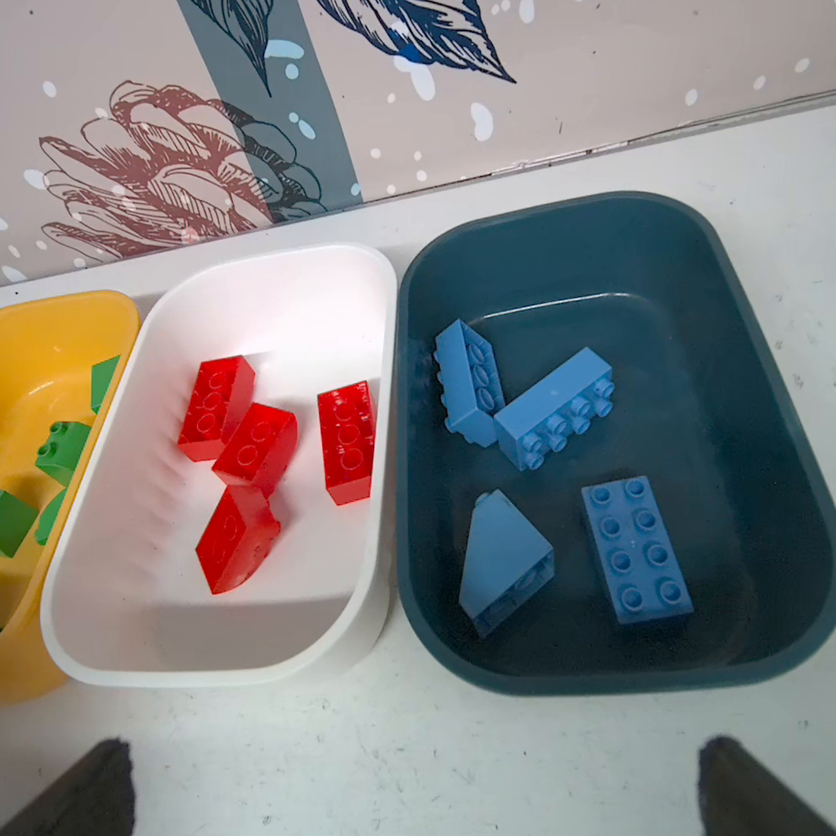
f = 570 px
<question>To get the dark teal plastic tub at pixel [607, 273] out of the picture by the longest sideways route, do I slide it right or left?</question>
<answer>Left</answer>
<question>Suppose the right side of the image were blacked out. Would the light blue studded plastic brick at pixel [647, 587] be hidden?</question>
<answer>Yes</answer>
<question>Which direction would be a mistaken instruction for sliding from the light blue studded plastic brick at pixel [647, 587] over to the light blue sloped plastic brick at pixel [472, 393] in this image, left or right?</question>
<answer>Right</answer>
